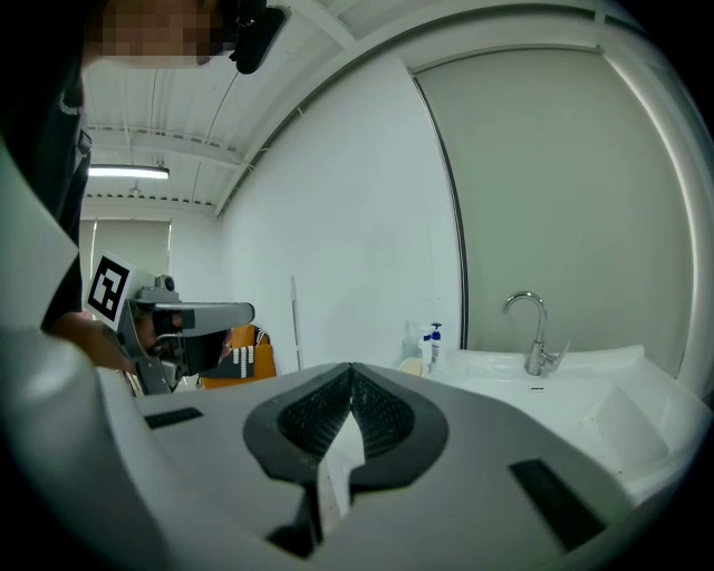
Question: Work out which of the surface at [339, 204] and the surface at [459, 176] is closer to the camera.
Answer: surface at [459, 176]

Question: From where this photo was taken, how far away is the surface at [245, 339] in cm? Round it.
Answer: 144

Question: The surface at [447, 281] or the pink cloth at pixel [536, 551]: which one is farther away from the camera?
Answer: Not in view

